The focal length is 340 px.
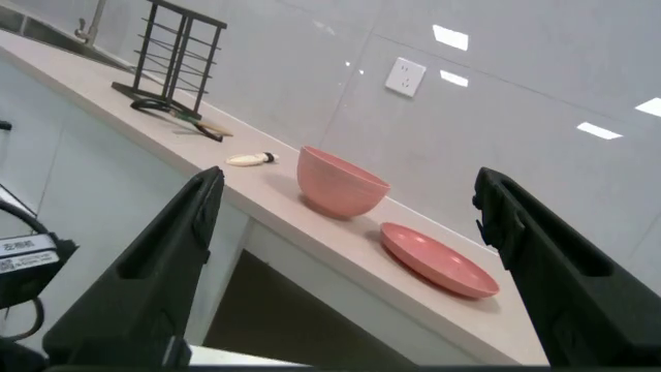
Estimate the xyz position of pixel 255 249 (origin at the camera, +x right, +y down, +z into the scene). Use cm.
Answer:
(-8.6, 7.6, 40.8)

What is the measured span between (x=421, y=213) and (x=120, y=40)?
50.71 inches

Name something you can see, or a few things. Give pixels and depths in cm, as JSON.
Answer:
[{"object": "bowl", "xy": [341, 185], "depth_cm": 44.0}]

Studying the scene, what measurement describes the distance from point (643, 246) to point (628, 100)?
0.32 metres

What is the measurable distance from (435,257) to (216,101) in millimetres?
923

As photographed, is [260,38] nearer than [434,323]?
No

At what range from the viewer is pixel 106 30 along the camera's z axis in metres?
1.30

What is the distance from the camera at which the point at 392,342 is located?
34.6cm

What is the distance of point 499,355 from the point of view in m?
0.30

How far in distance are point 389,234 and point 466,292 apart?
0.13 m

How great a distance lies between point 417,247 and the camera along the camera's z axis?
51.2cm

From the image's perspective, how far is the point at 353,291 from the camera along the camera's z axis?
35.8 centimetres

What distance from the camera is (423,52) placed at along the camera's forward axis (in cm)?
86.0

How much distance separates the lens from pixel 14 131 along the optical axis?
24.17 inches

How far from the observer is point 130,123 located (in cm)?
47.0

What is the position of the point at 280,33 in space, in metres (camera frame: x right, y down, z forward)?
(-0.141, -0.472, 1.024)

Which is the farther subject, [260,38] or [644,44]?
[260,38]

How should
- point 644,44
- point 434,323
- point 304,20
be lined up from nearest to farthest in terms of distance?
point 434,323 → point 644,44 → point 304,20
